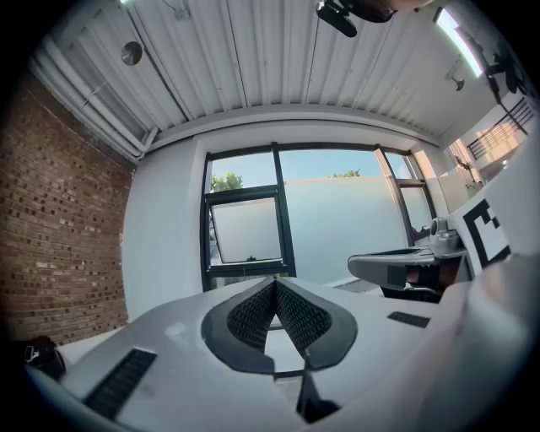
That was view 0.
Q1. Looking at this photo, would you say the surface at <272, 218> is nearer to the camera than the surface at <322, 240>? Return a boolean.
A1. False

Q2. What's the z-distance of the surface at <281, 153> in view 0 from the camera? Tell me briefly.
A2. Depth: 1.58m.

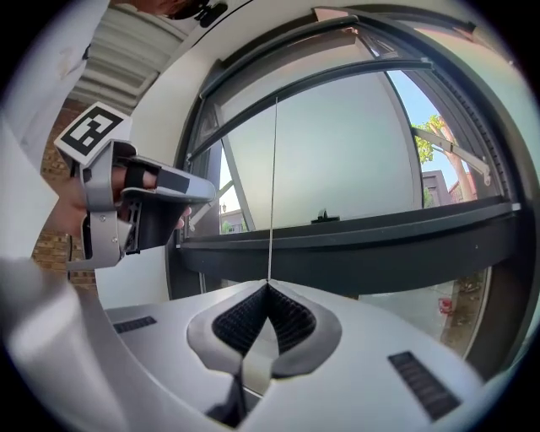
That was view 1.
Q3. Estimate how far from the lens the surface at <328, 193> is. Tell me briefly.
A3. Somewhere near 0.47m.

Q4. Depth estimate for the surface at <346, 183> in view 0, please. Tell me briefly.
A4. 1.48m.

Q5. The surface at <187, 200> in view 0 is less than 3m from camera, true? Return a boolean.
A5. True

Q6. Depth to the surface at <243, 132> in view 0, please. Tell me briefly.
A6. Roughly 1.33m.

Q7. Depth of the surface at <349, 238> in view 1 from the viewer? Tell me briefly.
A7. Around 0.14m.

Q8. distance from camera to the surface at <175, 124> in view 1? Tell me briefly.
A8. About 0.44m from the camera.

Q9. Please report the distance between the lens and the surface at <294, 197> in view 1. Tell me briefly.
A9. Maybe 0.55m.

